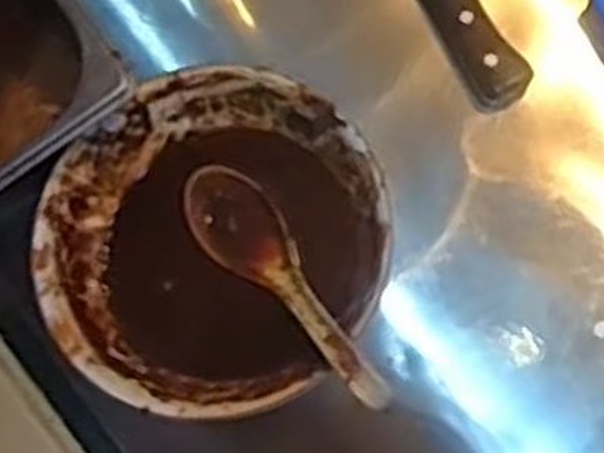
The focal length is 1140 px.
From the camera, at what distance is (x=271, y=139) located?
2.060ft

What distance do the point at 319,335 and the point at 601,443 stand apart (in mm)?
162

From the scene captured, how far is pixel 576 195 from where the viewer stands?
61.9 cm

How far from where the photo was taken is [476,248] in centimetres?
62.1

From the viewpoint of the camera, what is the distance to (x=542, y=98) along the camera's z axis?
63.2 centimetres

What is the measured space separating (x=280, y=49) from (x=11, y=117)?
0.517 feet

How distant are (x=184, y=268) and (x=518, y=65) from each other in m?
0.212

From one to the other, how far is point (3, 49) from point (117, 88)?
0.139 m

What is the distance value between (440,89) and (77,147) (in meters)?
0.199

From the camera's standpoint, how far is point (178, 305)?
2.020ft

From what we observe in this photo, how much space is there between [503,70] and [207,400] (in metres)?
0.236

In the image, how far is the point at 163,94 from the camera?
608 mm

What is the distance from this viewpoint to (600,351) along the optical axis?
1.958ft

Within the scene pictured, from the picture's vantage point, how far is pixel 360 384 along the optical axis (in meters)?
0.541

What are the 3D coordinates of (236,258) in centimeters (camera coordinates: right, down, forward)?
(-3.3, 1.6, 60.1)

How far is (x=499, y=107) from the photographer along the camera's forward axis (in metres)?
0.632

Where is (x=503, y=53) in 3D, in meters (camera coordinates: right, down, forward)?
(0.112, -0.096, 0.618)

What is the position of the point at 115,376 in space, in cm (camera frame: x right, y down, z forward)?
(-8.8, 7.2, 57.4)
